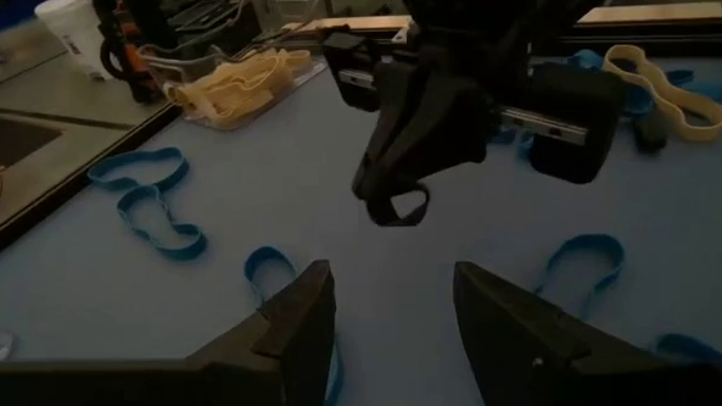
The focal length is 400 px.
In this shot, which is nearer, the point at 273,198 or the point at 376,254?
the point at 376,254

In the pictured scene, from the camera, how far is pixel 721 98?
0.384 m

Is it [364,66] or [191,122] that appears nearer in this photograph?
[364,66]

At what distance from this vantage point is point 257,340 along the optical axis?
6.2 cm

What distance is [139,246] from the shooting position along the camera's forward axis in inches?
15.78

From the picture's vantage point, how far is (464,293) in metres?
0.095

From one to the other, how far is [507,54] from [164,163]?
17.60 inches

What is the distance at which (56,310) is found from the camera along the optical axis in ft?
1.163

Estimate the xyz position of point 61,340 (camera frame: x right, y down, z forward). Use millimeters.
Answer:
(-254, 116, 327)

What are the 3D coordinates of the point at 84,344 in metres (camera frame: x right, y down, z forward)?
(-0.229, 0.117, 0.320)

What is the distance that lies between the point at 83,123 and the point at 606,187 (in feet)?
10.938

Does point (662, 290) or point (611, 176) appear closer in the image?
point (662, 290)

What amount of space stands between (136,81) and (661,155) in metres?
3.146

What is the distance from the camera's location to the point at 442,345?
0.876ft

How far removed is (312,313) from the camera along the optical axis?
0.075 metres

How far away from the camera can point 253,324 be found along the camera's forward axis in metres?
0.068

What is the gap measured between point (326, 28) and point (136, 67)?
2627 millimetres
